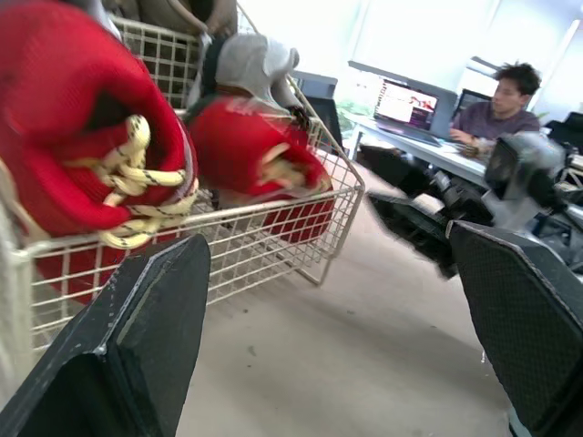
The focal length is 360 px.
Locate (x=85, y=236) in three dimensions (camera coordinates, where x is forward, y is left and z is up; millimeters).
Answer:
(138, 82, -8)

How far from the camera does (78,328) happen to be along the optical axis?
58mm

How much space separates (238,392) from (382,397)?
0.090 meters

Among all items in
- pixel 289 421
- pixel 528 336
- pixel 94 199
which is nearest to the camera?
pixel 528 336

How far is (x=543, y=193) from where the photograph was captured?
234 millimetres

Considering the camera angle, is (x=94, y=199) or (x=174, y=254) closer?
(x=174, y=254)

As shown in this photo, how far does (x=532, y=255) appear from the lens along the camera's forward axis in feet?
0.232

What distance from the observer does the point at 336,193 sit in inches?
11.20

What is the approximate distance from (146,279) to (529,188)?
0.253m

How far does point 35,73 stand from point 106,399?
0.103 m

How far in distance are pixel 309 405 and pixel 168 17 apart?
26.4 cm

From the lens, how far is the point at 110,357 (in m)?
0.054

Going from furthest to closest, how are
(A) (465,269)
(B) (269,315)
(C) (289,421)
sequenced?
(B) (269,315) → (C) (289,421) → (A) (465,269)

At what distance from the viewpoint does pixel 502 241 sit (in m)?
0.078

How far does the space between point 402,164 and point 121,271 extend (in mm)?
247

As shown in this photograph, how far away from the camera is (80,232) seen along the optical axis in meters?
0.133

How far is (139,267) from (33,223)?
87 mm

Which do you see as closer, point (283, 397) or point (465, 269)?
point (465, 269)

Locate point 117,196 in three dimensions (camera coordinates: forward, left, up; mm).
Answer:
(131, 65, 7)

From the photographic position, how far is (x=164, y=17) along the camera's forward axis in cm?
24.0

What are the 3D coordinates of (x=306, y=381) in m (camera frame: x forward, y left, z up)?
(0.220, -0.007, -0.102)

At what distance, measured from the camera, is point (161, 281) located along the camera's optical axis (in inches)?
2.66

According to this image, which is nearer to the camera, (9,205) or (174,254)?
(174,254)
